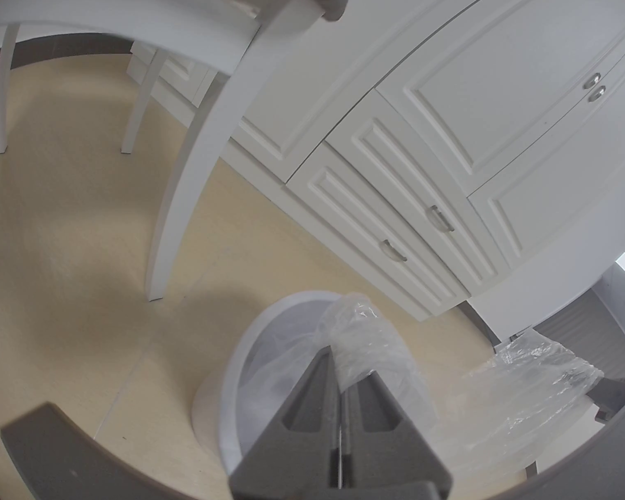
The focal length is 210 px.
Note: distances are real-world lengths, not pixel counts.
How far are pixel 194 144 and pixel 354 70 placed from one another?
0.475 metres

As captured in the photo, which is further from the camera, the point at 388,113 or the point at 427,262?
the point at 427,262

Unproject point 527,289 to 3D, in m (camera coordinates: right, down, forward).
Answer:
(1.726, 0.349, 1.194)

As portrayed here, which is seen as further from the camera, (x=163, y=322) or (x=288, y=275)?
(x=288, y=275)

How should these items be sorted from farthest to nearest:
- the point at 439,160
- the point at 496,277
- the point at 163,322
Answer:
the point at 496,277 > the point at 439,160 > the point at 163,322

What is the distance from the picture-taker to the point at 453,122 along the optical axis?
1.348ft

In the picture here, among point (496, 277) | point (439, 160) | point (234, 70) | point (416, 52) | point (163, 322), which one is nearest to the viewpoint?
point (234, 70)

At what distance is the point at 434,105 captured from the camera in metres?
0.402

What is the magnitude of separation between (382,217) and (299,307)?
0.497 m

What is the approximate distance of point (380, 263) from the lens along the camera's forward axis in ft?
2.339

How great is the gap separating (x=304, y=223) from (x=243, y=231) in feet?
0.753

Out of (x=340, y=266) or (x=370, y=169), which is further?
(x=340, y=266)

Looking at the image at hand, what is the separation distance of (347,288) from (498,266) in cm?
56.2

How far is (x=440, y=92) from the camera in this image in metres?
0.379

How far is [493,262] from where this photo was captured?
0.589 m

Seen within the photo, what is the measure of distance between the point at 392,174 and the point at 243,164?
1.468 feet

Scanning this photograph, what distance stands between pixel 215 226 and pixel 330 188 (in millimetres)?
328

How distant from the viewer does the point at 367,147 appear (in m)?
0.503

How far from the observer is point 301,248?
0.644 metres

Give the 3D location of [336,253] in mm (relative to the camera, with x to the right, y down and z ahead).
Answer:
(83, 13, 742)

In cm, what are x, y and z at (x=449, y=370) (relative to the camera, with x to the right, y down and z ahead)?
(61.6, 57.1, 78.2)

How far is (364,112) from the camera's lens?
45.4 cm

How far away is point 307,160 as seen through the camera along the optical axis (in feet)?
1.864
